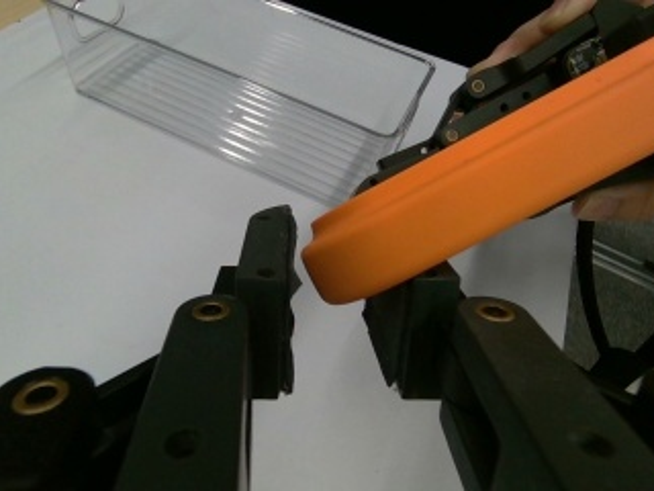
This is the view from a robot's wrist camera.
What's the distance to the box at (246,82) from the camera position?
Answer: 0.274 m
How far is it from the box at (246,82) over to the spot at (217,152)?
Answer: 0.071 m
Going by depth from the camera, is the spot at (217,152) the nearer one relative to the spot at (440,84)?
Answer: Yes
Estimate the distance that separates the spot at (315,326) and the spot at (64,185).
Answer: 0.193 m
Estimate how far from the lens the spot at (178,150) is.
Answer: 0.324 m
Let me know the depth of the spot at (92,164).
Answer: 0.302 m
